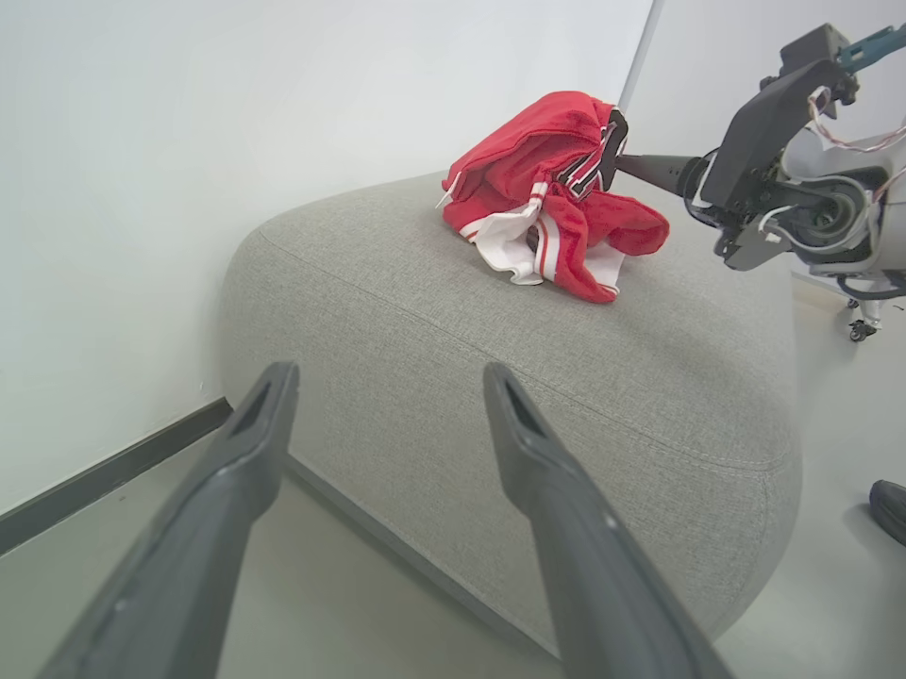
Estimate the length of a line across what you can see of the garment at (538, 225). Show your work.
Real span: about 14.3 cm
Endpoints: (495, 269), (620, 145)
Span in the image = sqrt((620 - 495)^2 + (269 - 145)^2) = 176 px
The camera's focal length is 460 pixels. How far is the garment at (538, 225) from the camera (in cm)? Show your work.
Distance = focal length * real span / span in the image = 460 * 14.3 / 176 = 37.4 cm
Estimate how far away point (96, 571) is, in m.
0.488
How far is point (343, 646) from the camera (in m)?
0.469
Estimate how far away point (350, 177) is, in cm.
65.8
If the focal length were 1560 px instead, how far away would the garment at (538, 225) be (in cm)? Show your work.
Distance = focal length * real span / span in the image = 1560 * 14.3 / 176 = 126.8 cm
